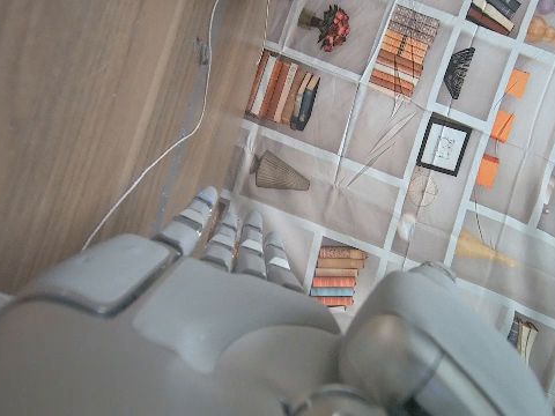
How much distance separates the camera from pixel (125, 75)?
0.170 metres.
How much distance separates the camera from pixel (68, 78)?
0.130 metres.
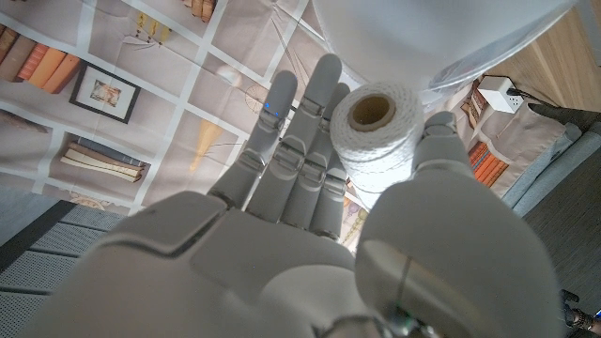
How much distance separates the camera from pixel (115, 201)?
0.567 metres.
How much distance separates the camera from pixel (488, 137)?
0.809 metres.
